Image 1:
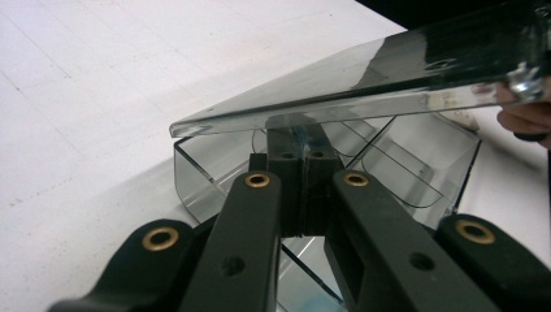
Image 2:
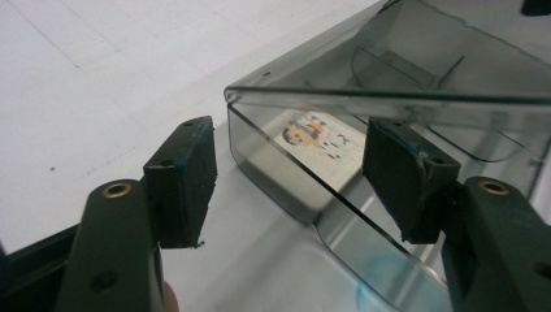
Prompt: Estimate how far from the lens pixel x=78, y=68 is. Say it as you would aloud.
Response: nineteen centimetres

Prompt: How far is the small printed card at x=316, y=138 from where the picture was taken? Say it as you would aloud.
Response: sixteen centimetres

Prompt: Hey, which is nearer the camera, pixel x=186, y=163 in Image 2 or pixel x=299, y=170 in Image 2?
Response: pixel x=186, y=163 in Image 2

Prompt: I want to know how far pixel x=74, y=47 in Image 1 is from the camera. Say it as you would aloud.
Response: twenty-two centimetres

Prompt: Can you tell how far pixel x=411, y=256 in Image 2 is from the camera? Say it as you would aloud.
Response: ten centimetres

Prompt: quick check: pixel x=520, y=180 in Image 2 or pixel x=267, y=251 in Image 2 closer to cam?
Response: pixel x=267, y=251 in Image 2

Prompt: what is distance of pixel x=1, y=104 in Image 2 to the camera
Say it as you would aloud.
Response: seventeen centimetres

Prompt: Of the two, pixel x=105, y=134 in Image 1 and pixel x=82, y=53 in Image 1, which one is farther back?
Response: pixel x=82, y=53 in Image 1

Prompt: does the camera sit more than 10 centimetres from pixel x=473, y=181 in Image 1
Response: yes

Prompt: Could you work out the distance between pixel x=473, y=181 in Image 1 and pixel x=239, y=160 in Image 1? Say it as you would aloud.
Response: twenty-one centimetres

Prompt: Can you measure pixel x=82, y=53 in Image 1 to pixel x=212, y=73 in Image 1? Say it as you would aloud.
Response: ten centimetres

